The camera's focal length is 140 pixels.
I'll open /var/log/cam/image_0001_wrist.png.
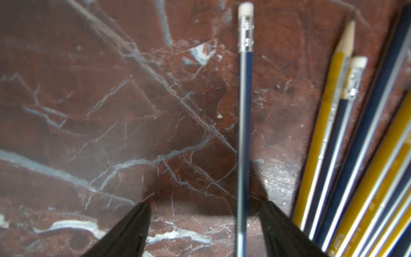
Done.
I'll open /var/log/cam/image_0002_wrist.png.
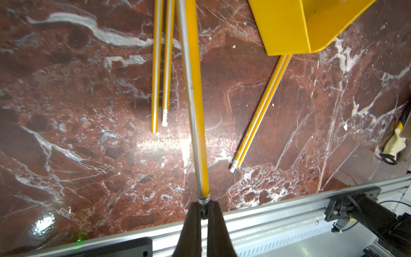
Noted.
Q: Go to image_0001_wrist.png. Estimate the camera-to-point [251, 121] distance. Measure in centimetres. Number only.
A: 8.4
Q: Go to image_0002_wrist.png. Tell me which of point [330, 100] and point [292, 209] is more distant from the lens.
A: point [292, 209]
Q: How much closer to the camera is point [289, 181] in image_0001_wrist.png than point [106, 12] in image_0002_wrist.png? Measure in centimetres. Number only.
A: 3.3
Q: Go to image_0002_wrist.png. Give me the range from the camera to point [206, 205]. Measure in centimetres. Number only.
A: 9.0
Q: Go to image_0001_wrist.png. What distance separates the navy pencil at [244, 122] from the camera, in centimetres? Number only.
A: 8.2
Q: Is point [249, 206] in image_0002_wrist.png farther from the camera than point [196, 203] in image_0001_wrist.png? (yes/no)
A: Yes
